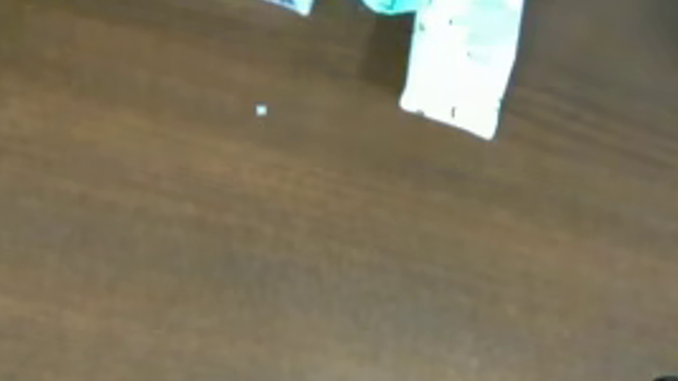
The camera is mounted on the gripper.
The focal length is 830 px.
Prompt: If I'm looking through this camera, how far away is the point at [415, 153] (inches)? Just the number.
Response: 19.5

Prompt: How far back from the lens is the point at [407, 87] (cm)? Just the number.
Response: 47.7

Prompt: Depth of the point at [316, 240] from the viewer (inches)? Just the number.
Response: 18.4

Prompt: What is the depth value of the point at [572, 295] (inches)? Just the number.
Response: 20.2

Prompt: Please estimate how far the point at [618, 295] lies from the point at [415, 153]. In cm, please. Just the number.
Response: 15.1

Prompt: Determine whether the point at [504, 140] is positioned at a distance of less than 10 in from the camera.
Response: nope

